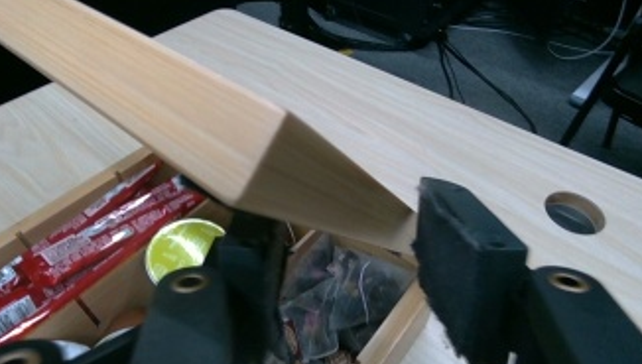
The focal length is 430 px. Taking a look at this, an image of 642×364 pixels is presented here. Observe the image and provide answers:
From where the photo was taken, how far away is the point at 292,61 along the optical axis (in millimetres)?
545

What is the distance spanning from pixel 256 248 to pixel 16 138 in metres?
0.478

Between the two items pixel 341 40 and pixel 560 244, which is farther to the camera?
pixel 341 40

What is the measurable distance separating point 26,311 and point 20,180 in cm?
21.9

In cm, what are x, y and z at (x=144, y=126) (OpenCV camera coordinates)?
(-2.5, -0.8, 6.1)

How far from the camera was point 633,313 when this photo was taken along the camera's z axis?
12.34 inches

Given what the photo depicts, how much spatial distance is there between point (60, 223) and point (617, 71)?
3.654 ft

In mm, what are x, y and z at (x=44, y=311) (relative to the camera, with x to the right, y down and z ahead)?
(-149, 70, 227)

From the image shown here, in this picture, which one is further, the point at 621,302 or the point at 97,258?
the point at 621,302

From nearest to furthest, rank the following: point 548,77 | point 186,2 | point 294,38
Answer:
point 294,38
point 186,2
point 548,77

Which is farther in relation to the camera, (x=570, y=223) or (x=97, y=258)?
(x=570, y=223)

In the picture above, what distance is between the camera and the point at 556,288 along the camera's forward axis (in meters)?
0.065

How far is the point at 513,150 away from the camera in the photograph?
1.431 ft

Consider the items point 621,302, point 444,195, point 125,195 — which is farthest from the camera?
point 621,302

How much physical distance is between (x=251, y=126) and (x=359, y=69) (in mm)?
503

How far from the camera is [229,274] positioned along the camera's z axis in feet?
0.233

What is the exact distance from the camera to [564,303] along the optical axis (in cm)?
6.1

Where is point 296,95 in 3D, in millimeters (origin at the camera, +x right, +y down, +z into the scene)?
(-29, -100, 495)

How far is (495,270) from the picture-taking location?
0.230 feet

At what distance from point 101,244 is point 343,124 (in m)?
0.277

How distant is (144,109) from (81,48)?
0.067ft

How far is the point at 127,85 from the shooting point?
65mm

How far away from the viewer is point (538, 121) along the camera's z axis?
4.852ft
